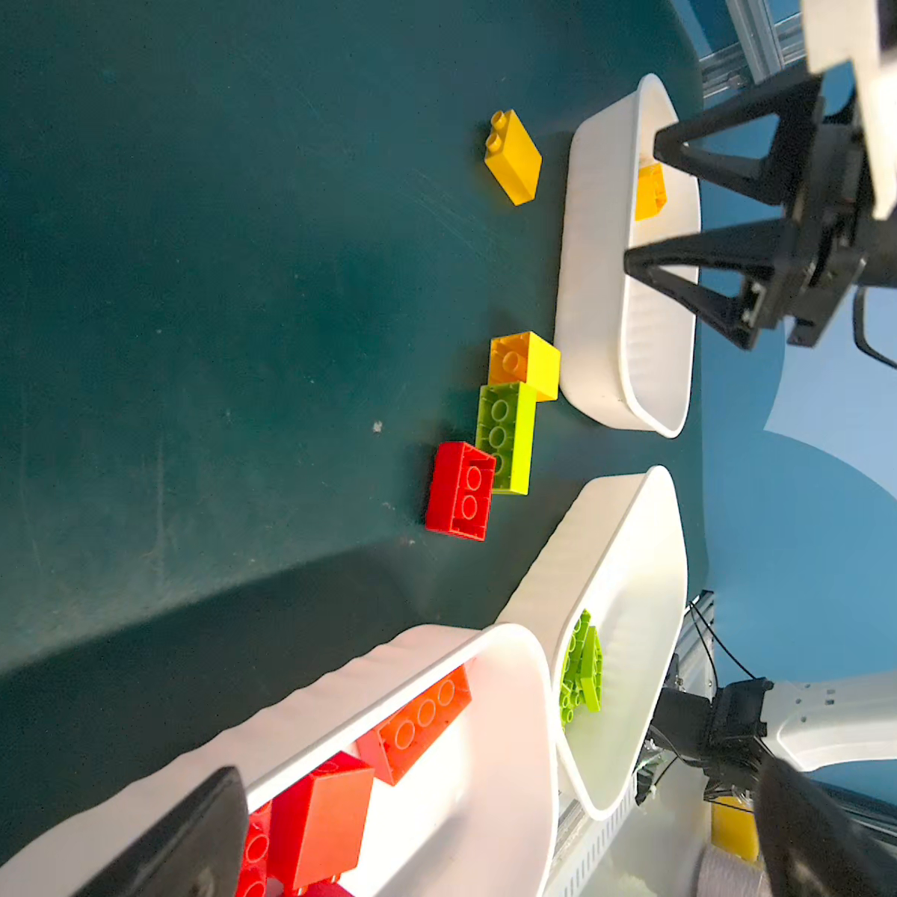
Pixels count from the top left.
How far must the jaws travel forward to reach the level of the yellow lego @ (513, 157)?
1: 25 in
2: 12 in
2: 12 in
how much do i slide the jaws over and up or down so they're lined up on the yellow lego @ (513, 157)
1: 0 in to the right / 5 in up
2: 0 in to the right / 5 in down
1: 0 in to the right / 5 in up
